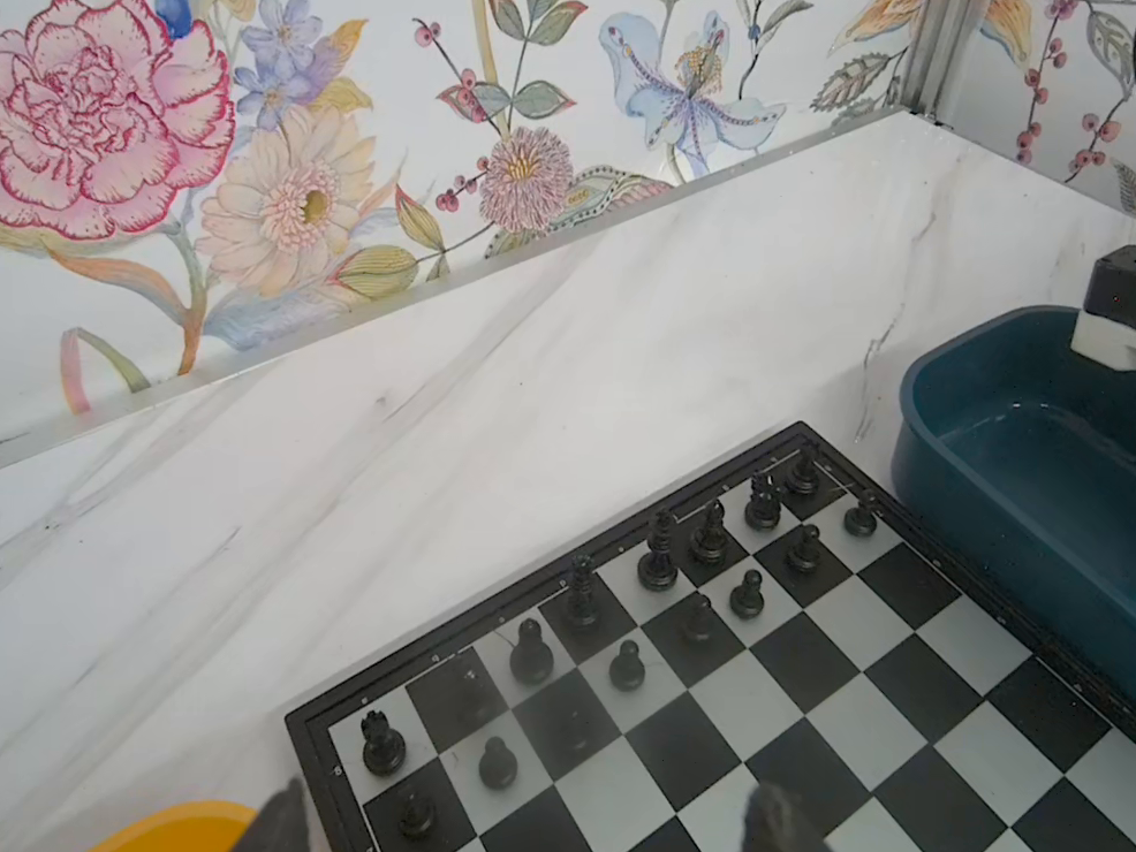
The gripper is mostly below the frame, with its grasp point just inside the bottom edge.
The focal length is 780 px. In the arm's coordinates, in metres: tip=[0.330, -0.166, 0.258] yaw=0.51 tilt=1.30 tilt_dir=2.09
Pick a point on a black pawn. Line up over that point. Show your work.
Black pawn: at (627, 674)
Spot straight below the gripper: below the image
Offset right in the image ≈ 0.040 m
Offset up in the image ≈ 0.143 m
Image right, in the arm's axes = (cos(yaw), sin(yaw)) = (cos(0.51), sin(0.51)) = (0.873, 0.488)
Image up, in the arm's axes = (-sin(yaw), cos(yaw)) = (-0.488, 0.873)
Move = offset right × image right + offset up × image up = 0.040 × (0.873, 0.488) + 0.143 × (-0.488, 0.873) = (-0.035, 0.144) m
New position = tip + move = (0.330, -0.166) + (-0.035, 0.144) = (0.295, -0.022) m
Distance to move = √((-0.035)² + 0.144²) = 0.148 m
Lined up before moving (within 0.02 m)? 0.148 ≥ 0.02, so no
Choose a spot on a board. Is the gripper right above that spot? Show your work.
Board: at (1004, 803)
Spot straight below the gripper: below the image
Offset right in the image ≈ 0.185 m
Offset up in the image ≈ 0.090 m
Image right, in the arm's axes = (cos(yaw), sin(yaw)) = (cos(0.51), sin(0.51)) = (0.873, 0.488)
Image up, in the arm's axes = (-sin(yaw), cos(yaw)) = (-0.488, 0.873)
Move = offset right × image right + offset up × image up = 0.185 × (0.873, 0.488) + 0.090 × (-0.488, 0.873) = (0.118, 0.169) m
New position = tip + move = (0.330, -0.166) + (0.118, 0.169) = (0.448, 0.003) m
Distance to move = √(0.118² + 0.169²) = 0.206 m
Lined up (within 0.02 m)? 0.206 ≥ 0.02, so no
